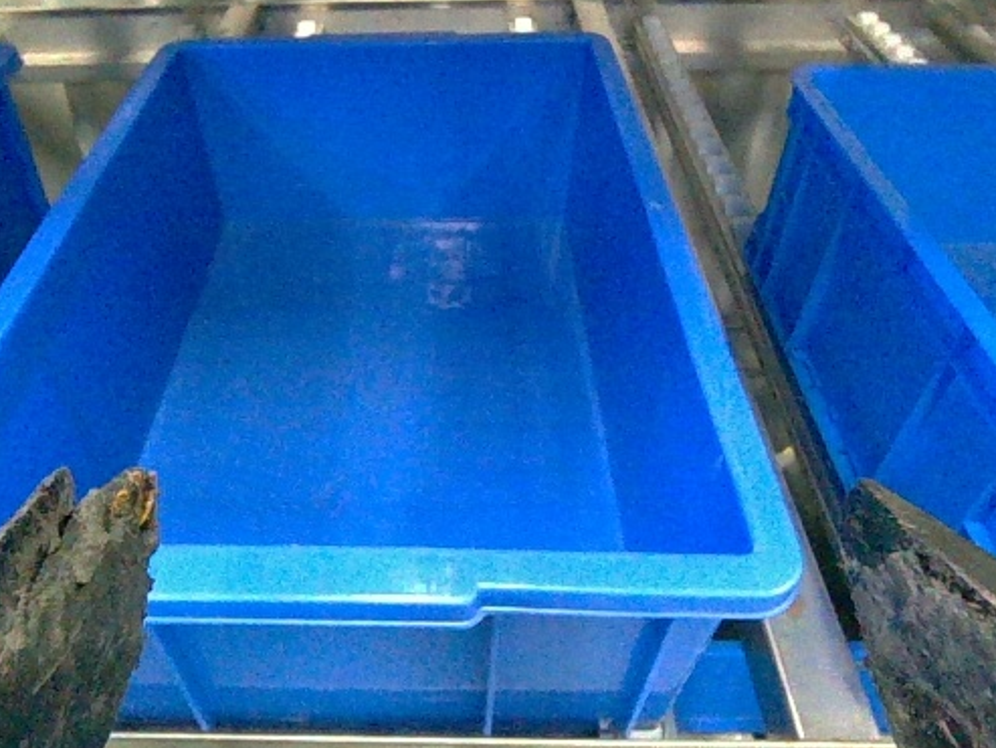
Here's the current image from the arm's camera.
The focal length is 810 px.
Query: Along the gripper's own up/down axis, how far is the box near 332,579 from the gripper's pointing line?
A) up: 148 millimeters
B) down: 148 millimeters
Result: B)
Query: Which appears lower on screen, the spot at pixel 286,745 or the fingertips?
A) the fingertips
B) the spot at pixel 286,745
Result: B)
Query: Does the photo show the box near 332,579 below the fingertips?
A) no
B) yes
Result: B)
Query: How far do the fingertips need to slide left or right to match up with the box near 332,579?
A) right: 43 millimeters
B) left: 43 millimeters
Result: B)
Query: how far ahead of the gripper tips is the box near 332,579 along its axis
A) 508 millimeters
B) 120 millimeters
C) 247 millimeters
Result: B)
